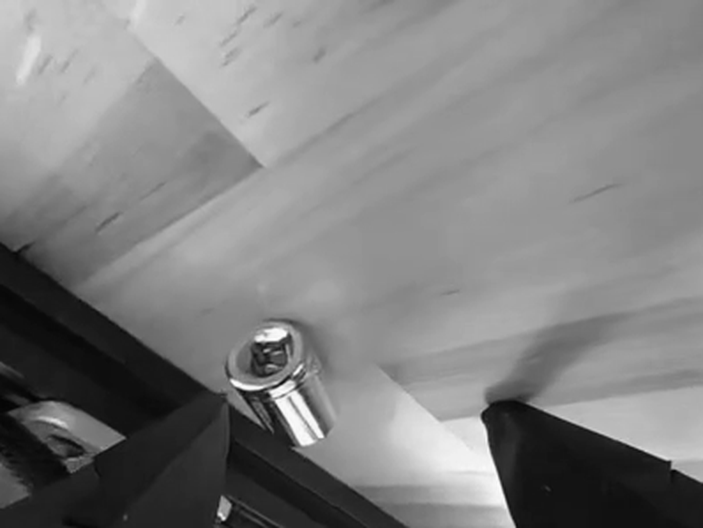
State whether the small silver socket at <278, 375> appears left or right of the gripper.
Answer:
Left.
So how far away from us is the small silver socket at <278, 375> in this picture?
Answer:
9.5cm.
